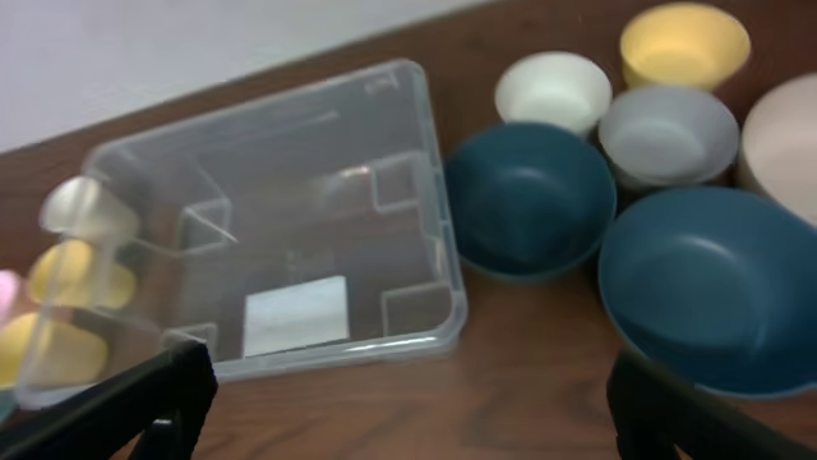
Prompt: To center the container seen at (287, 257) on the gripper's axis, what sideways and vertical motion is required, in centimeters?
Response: Left 14.2 centimeters / down 16.5 centimeters

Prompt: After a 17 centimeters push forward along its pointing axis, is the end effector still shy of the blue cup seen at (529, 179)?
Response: Yep

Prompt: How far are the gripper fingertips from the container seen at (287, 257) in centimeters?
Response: 42.2 centimeters

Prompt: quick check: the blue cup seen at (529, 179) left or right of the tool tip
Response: Right

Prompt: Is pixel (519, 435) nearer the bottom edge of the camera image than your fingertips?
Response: Yep

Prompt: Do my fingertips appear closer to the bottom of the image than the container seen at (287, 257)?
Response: Yep

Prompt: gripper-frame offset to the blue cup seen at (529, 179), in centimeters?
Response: Right 13.5 centimeters / down 7.0 centimeters / forward 37.0 centimeters

